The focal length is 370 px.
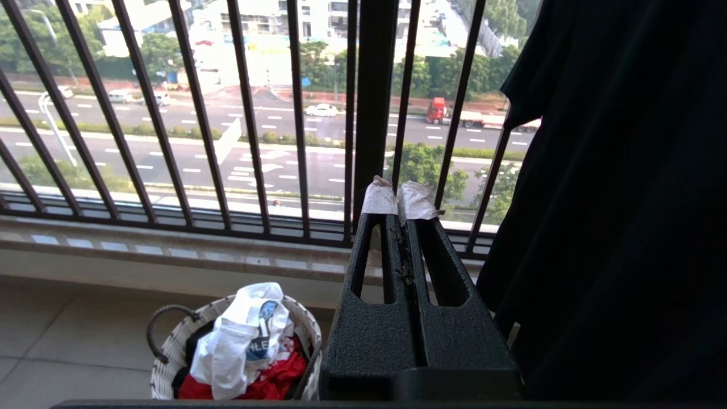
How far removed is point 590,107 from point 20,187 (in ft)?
5.373

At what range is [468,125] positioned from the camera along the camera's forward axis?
2.977 ft

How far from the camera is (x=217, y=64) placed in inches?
34.21

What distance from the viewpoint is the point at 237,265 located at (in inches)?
45.33

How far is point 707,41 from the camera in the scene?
30.6 centimetres

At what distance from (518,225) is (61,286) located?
1566mm

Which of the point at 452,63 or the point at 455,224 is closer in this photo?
the point at 452,63

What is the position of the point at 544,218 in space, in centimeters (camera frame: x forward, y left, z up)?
(47.5, -23.0, -1.5)

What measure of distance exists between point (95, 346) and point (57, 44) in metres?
0.922

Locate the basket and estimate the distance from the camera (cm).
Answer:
[170,363], 86.8 cm

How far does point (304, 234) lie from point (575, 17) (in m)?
0.906

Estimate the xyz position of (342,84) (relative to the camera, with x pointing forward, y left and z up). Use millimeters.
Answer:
(891, 57, 297)

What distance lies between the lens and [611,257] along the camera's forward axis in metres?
0.405

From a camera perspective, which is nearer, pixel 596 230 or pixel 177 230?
pixel 596 230

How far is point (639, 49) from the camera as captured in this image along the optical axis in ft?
1.109

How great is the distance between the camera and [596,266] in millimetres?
444

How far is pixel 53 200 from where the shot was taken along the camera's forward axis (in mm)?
1227

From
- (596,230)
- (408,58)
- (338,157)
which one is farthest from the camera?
(338,157)
